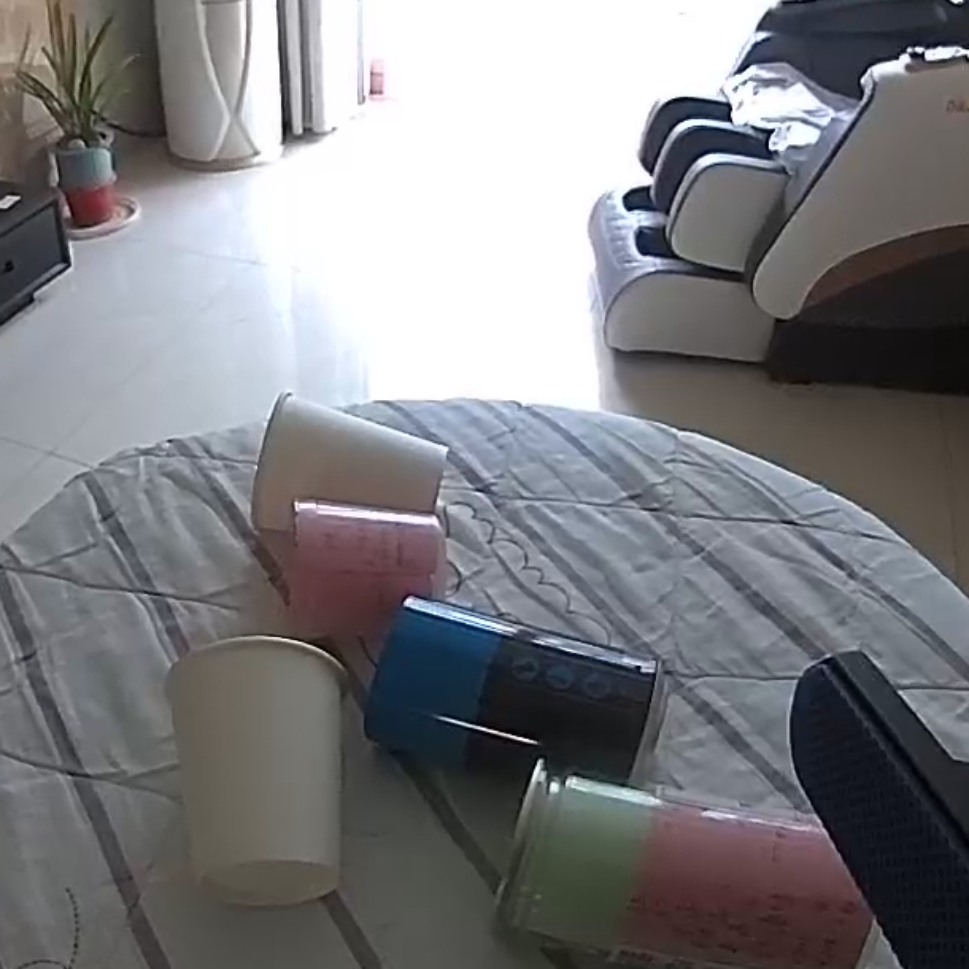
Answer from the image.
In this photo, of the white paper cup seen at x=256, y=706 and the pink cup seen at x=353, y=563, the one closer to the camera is the white paper cup.
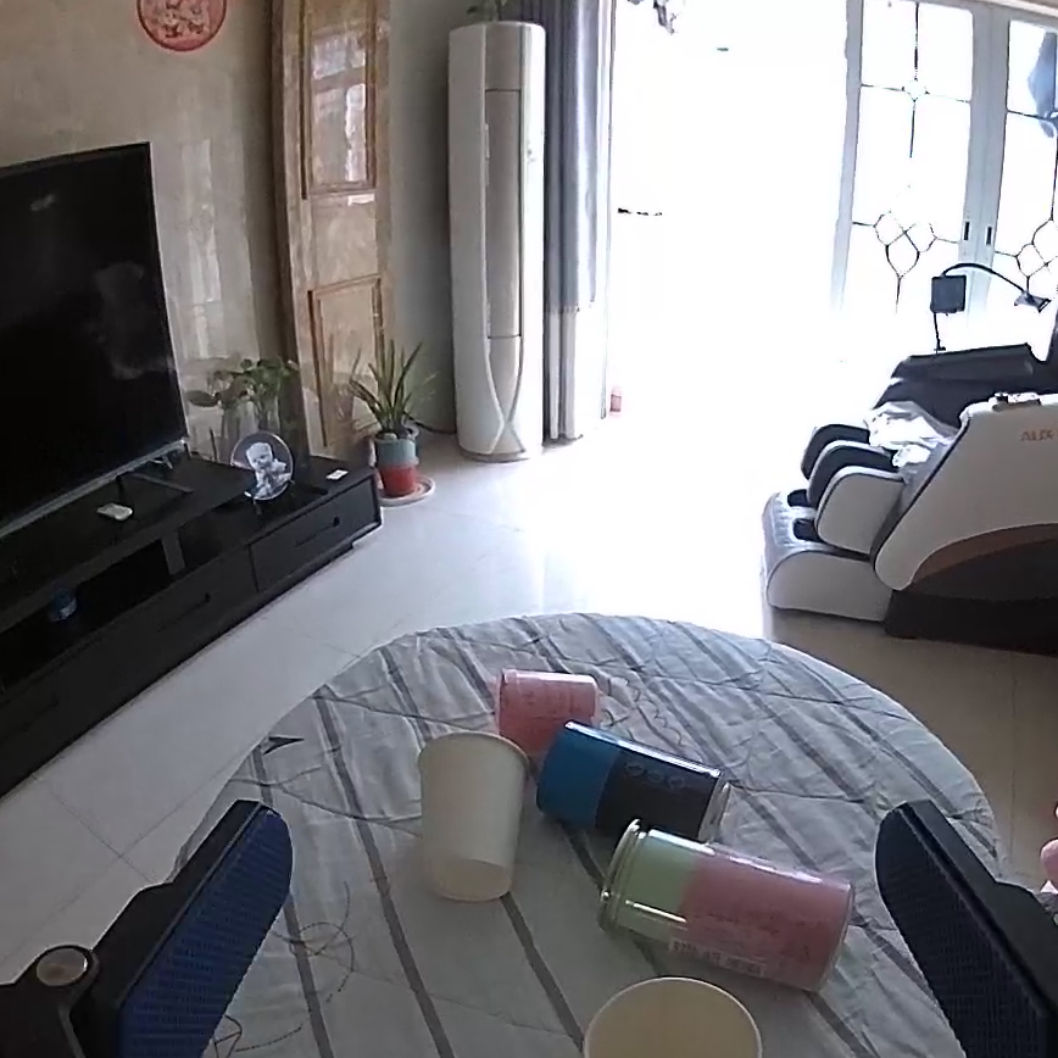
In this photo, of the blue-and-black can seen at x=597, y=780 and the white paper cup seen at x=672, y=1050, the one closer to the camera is the white paper cup.
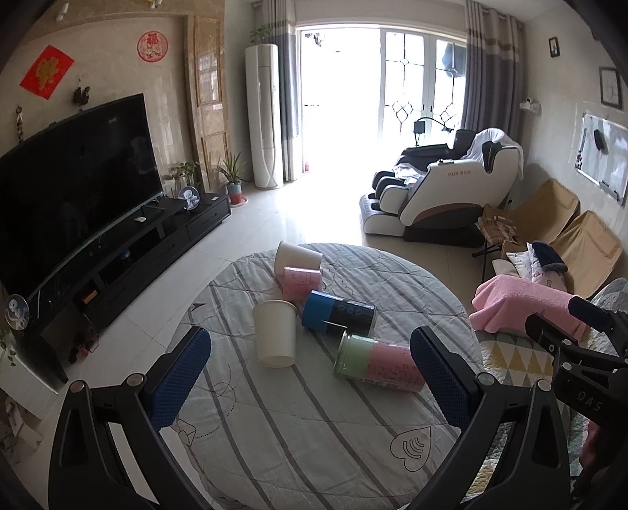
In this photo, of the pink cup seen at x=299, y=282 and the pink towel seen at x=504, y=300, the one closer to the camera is the pink cup.
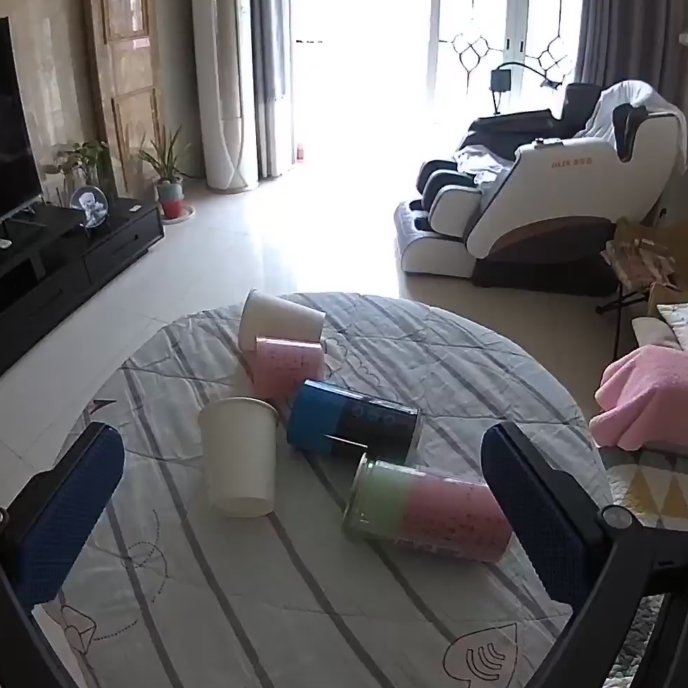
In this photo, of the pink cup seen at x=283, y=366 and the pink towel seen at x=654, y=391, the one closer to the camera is the pink cup.
